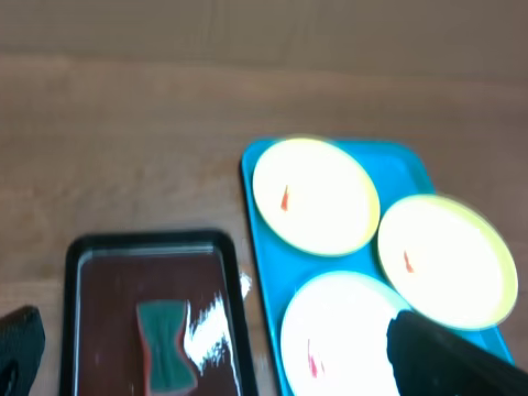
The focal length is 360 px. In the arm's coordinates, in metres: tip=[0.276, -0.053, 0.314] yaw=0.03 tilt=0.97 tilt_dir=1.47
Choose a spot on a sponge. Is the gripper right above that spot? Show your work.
Sponge: at (169, 375)
Where the gripper would land: (155, 376)
Error right in the image ≈ 0.015 m
Error up in the image ≈ 0.002 m
Image right, in the arm's axes = (cos(yaw), sin(yaw)) = (cos(0.03), sin(0.03)) = (1.000, 0.030)
Image up, in the arm's axes = (-sin(yaw), cos(yaw)) = (-0.030, 1.000)
Move = error right × image right + error up × image up = 0.015 × (1.000, 0.030) + 0.002 × (-0.030, 1.000) = (0.015, 0.002) m
Goal = tip + move = (0.276, -0.053) + (0.015, 0.002) = (0.291, -0.051) m
Distance to move = √(0.015² + 0.002²) = 0.015 m
Lined up (within 0.02 m)? 0.015 < 0.02, so yes
